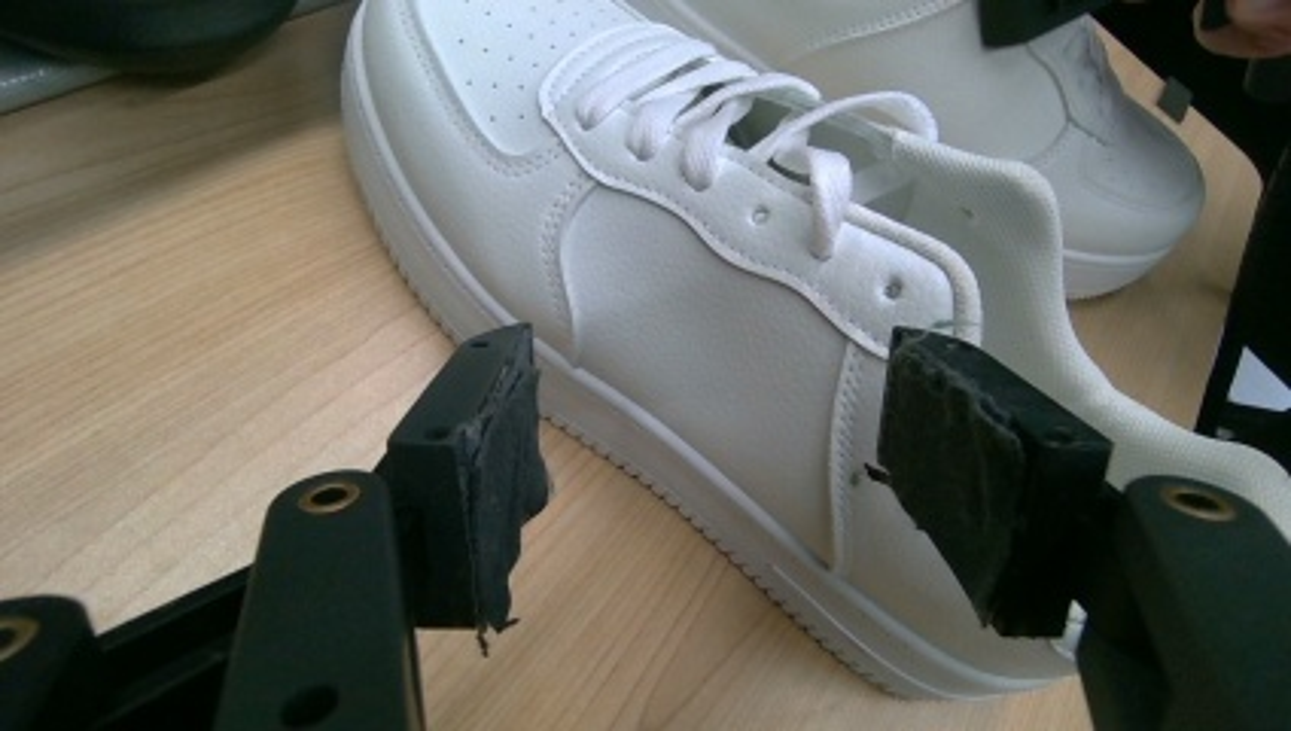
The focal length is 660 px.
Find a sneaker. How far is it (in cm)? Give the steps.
Pixel: (628, 196)
Endpoints: (642, 478), (930, 131)
Apparent size = sqrt((930 - 642)^2 + (478 - 131)^2) = 451 px
Actual size ≈ 11.4 cm
Depth = focal length * actual size / apparent size = 660 * 11.4 / 451 = 16.7 cm
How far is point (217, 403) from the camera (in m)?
0.165
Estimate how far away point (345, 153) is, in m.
0.208
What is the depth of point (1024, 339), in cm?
16.2
